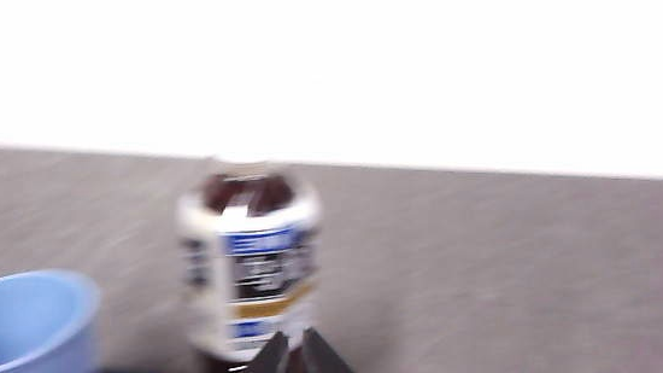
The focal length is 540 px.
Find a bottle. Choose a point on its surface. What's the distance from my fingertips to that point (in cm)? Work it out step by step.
Where the fingertips would meet: at (297, 348), depth ≈ 12.3 cm
Bottle: at (250, 222), depth ≈ 22.8 cm
Forward = object depth − fingertip depth = 22.8 − 12.3 = 10.5 cm
Right of the fingertips ≈ -1.9 cm
Down from the fingertips ≈ -2.8 cm
Total distance = √(forward² + right² + down²) = √(10.5² + (-1.9)² + (-2.8)²) = 11.0 cm
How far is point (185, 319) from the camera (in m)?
0.444
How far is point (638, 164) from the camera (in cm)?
67.0
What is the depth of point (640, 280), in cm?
48.4
